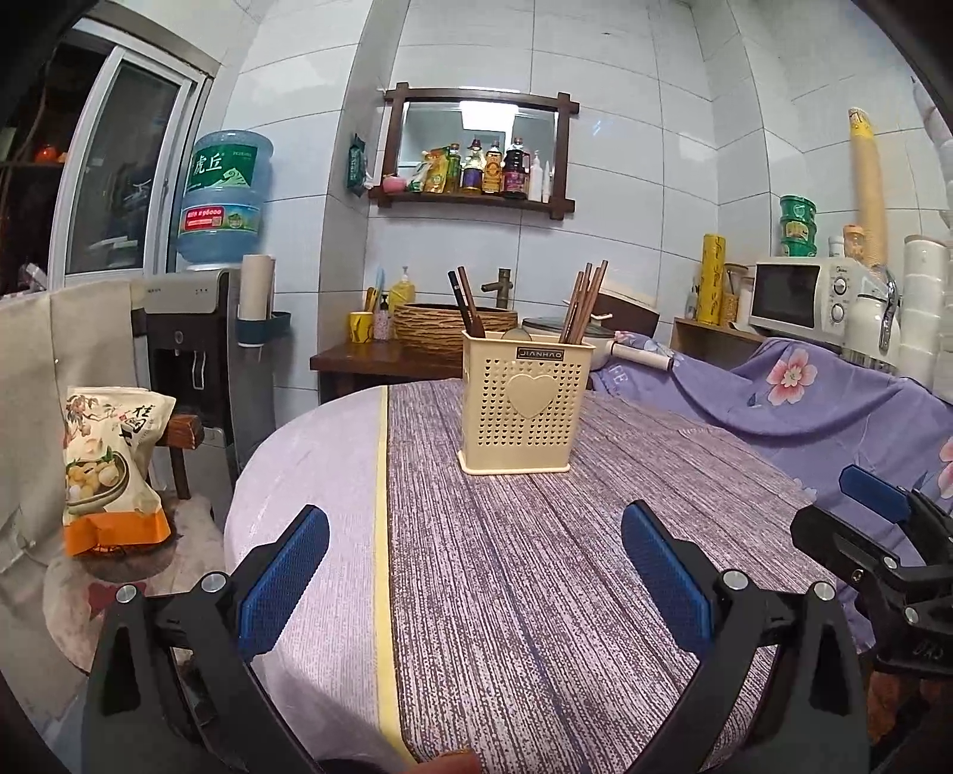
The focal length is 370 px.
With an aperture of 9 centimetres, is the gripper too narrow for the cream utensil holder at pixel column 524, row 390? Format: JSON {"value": true}
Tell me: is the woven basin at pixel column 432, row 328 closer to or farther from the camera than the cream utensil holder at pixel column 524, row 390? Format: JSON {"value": "farther"}
